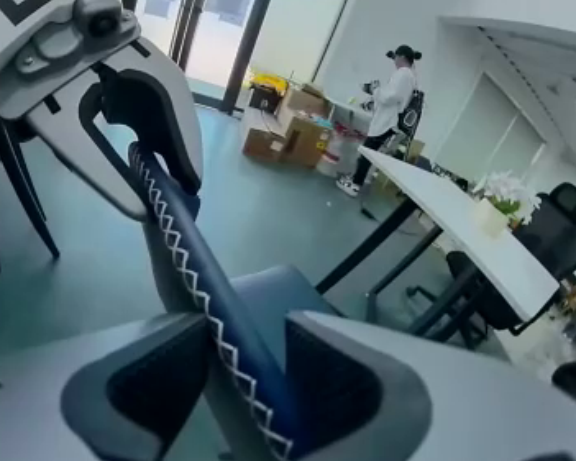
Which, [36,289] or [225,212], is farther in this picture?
[225,212]

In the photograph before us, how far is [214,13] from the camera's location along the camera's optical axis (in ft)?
7.351

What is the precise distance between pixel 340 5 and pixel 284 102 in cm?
155.7

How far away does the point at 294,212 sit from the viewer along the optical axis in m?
1.856

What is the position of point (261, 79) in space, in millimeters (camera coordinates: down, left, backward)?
(-1882, 294, -2730)

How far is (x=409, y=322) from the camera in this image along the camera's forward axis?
141.1 centimetres

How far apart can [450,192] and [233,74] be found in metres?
2.972

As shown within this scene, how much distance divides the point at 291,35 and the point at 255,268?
2.984 meters

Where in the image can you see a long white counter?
(470,210)

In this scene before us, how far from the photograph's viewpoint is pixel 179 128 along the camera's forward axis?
13.7 cm

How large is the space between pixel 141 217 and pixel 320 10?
11.936ft

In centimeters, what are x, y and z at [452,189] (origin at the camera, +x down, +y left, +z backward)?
(-15.5, -70.2, -96.8)

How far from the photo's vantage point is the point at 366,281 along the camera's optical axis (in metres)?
1.561

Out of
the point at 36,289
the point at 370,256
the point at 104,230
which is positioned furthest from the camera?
the point at 370,256

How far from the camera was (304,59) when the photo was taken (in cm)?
282.9

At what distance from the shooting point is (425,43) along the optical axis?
8.251ft

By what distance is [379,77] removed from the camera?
9.156ft

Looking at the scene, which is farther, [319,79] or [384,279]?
[319,79]
